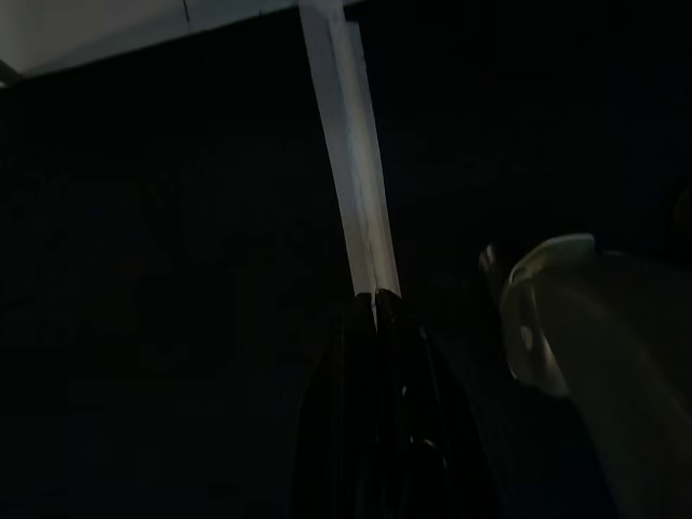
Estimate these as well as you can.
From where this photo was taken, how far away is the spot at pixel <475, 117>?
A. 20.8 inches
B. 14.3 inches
A. 20.8 inches
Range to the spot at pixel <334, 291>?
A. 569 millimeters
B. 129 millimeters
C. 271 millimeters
A. 569 millimeters
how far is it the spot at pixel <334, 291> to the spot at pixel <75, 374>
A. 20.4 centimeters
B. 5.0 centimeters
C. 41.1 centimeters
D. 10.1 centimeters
C. 41.1 centimeters
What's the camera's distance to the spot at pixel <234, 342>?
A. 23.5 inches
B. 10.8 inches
A. 23.5 inches
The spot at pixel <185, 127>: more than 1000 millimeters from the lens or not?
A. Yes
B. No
B. No
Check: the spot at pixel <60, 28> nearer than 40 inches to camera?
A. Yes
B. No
A. Yes
